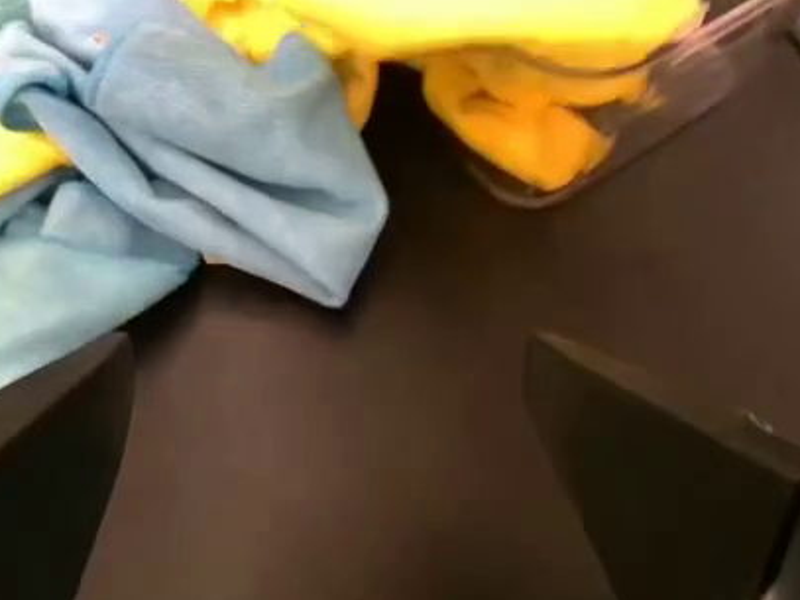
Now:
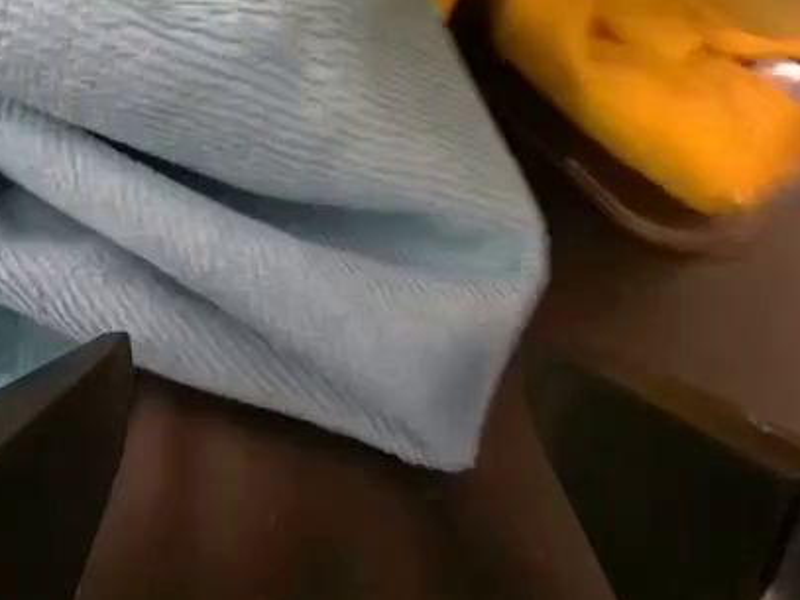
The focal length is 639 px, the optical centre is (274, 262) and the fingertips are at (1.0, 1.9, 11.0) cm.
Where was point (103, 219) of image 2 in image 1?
[195, 190]
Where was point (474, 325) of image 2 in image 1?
[351, 240]
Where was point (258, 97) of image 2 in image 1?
[256, 141]
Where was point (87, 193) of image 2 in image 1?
[189, 179]
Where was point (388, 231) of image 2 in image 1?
[310, 196]
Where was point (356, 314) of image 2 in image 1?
[298, 233]
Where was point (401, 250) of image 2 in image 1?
[317, 205]
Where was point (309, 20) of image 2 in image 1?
[278, 112]
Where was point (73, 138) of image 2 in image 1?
[187, 157]
